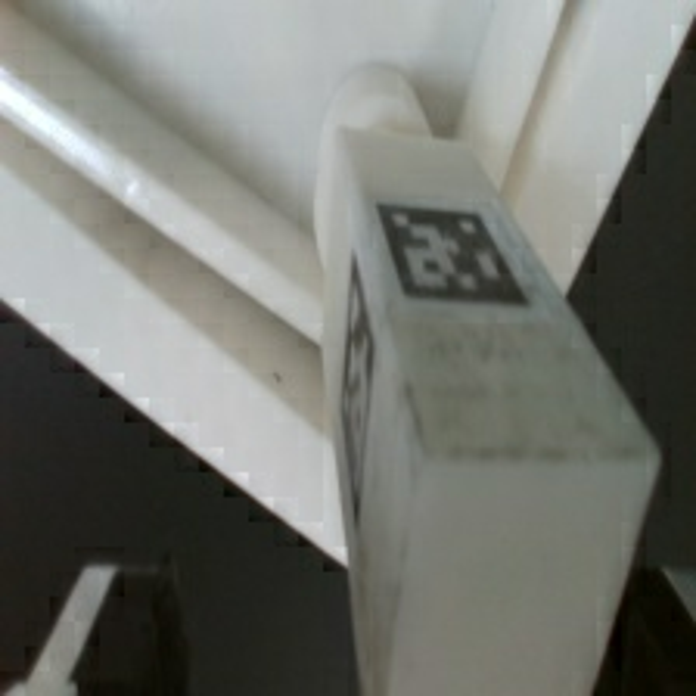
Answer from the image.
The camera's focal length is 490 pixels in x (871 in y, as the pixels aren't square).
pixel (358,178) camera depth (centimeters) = 9.0
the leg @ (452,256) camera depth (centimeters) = 7.8
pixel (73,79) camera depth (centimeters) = 12.6
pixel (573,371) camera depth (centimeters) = 6.3
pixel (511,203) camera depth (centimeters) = 12.2
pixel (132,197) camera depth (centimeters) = 11.8
